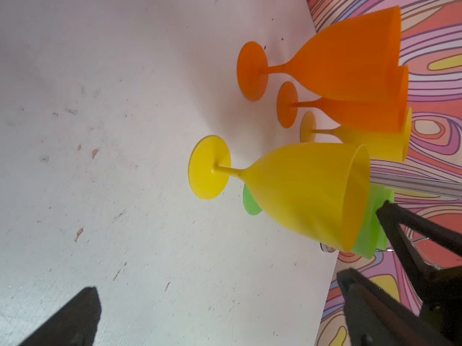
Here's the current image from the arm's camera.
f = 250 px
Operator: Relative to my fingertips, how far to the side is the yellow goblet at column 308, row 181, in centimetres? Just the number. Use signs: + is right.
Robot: +7.0
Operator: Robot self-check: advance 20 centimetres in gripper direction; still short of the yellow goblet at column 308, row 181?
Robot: no
